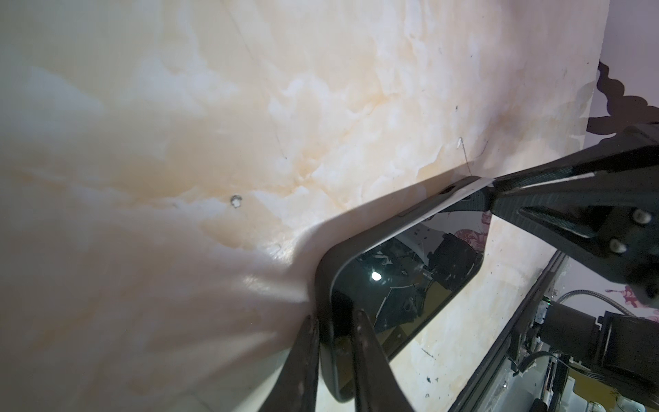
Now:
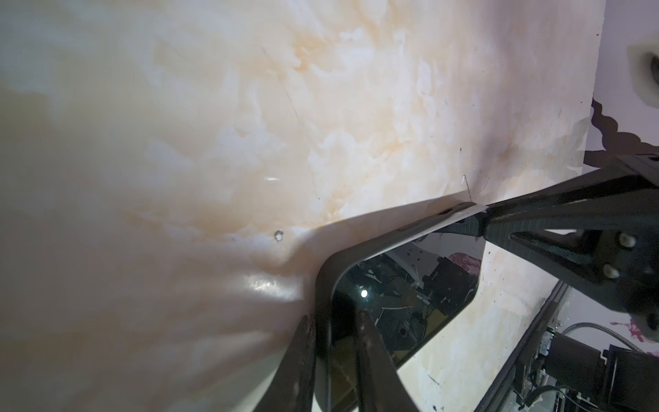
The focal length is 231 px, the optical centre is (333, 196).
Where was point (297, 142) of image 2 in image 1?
[252, 86]
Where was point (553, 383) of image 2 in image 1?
[547, 349]
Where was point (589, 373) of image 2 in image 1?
[583, 338]
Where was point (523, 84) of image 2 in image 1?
[527, 36]
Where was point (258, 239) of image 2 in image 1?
[208, 205]
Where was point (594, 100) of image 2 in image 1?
[601, 62]
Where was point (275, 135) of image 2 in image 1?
[221, 75]
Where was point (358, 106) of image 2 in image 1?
[331, 46]
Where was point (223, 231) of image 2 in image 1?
[159, 195]
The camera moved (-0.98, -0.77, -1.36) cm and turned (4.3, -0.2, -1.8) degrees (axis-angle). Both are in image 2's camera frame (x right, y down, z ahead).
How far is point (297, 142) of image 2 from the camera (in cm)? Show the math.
In image 1: (252, 86)
Lens distortion: small, but non-square pixels can throw off triangulation
Depth ≈ 8.5 cm
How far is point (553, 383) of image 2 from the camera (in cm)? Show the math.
In image 1: (547, 349)
Lens distortion: small, but non-square pixels can throw off triangulation
Depth ≈ 36.8 cm
